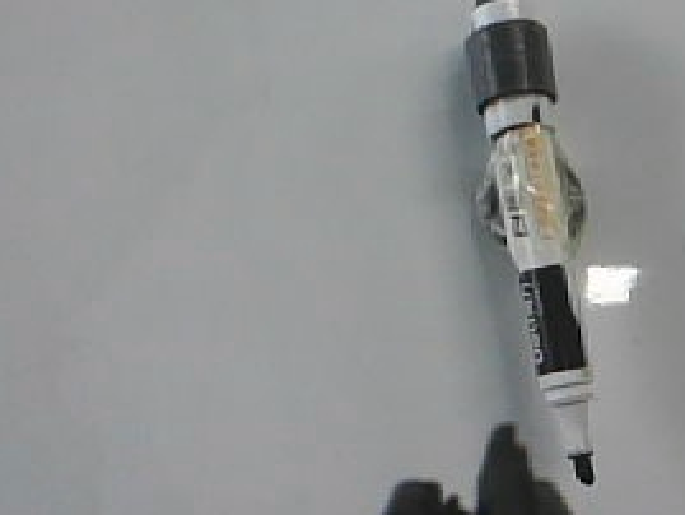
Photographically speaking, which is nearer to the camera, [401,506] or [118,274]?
[401,506]

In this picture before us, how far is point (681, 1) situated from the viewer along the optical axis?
0.361 meters

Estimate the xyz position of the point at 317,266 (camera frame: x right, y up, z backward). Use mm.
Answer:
(-7, -3, -363)

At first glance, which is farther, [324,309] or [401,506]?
[324,309]

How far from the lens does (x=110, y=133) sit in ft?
1.232

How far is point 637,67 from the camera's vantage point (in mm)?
360

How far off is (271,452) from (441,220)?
3.23 inches

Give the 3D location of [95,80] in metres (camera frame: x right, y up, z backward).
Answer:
(-0.072, 0.052, -0.378)

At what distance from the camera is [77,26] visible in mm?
381

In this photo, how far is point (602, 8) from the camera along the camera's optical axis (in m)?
0.364

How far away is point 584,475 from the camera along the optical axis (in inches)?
12.96

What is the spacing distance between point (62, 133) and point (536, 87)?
0.140 metres

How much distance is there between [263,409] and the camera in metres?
0.358

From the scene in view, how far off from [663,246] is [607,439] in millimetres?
58

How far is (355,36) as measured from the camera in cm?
37.1

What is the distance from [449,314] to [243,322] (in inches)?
2.33

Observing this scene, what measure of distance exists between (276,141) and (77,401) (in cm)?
9.3

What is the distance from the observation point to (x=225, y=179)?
370 millimetres

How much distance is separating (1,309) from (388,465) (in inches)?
4.71

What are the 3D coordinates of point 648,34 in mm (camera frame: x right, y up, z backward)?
(89, 65, -361)
